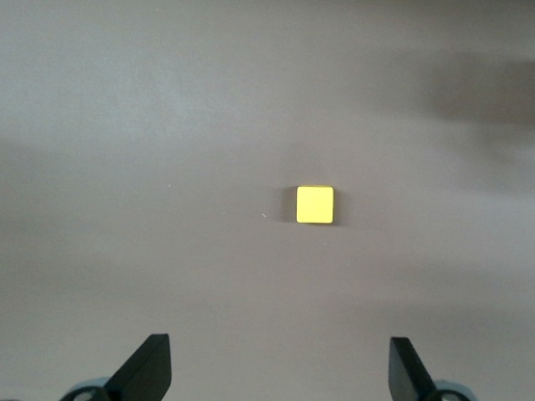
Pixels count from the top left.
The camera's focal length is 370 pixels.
1. From the end effector's own viewpoint, up or down to point at the block?
up
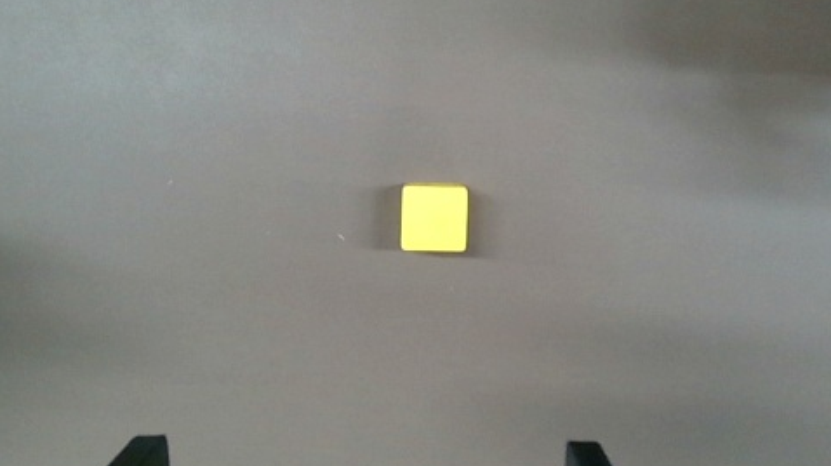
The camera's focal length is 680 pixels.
2. From the end effector's own viewpoint, up or down to point at the block?
up
